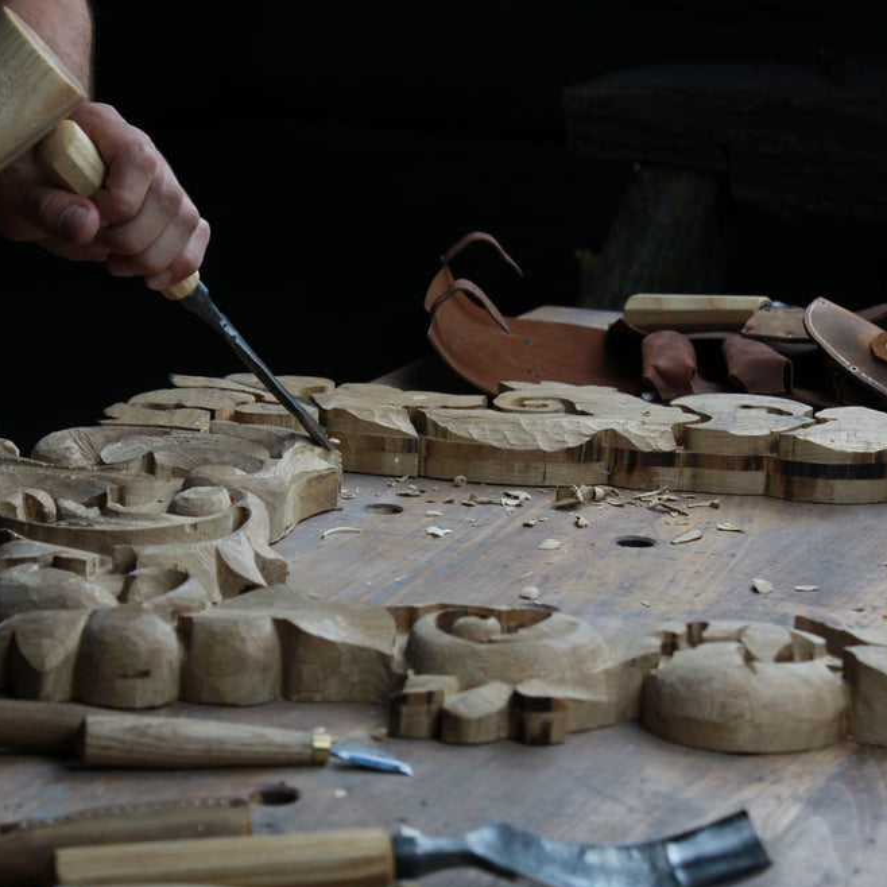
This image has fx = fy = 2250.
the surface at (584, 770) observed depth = 106 centimeters
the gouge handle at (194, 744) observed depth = 104 centimeters
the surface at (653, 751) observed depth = 108 centimeters
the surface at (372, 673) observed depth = 111 centimeters
